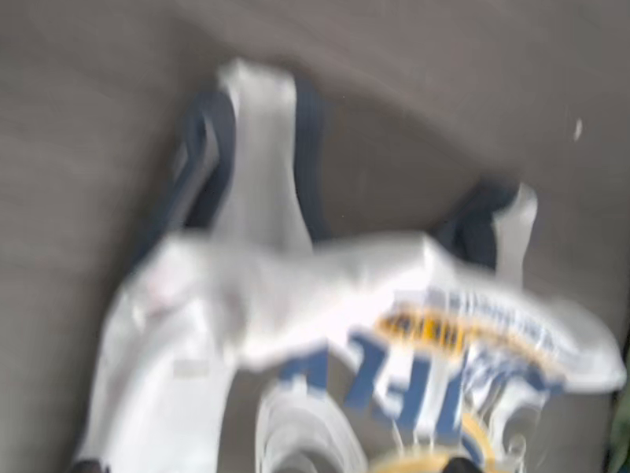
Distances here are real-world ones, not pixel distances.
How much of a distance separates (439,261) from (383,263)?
0.074 feet

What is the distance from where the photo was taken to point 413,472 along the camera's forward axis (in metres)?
0.210

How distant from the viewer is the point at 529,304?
0.710 ft

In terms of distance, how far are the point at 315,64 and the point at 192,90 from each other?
57mm

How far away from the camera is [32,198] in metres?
0.155

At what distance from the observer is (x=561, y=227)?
1.179ft

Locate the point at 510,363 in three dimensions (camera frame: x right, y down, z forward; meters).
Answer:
(0.078, 0.047, 0.229)

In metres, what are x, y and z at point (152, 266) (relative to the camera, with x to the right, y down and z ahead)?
(-0.048, 0.008, 0.151)

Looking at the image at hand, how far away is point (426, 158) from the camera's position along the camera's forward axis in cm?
26.8

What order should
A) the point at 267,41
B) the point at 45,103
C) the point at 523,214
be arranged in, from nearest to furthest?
1. the point at 45,103
2. the point at 267,41
3. the point at 523,214

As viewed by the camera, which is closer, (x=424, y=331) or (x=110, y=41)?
(x=110, y=41)

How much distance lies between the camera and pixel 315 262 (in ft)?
0.548

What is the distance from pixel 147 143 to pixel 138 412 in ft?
0.268

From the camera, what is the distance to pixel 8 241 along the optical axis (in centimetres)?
15.3

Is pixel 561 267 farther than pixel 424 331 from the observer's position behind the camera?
Yes

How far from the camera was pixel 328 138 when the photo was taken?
0.226 metres

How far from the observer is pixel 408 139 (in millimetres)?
257

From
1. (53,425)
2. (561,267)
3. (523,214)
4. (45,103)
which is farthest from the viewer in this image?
(561,267)

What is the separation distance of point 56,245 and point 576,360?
0.215 meters

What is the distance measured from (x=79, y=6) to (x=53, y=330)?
9.8 centimetres

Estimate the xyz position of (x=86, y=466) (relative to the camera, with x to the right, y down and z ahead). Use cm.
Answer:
(-3.9, 3.7, 8.9)

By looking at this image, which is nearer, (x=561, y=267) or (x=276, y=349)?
(x=276, y=349)

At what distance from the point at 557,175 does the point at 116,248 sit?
27.9 cm
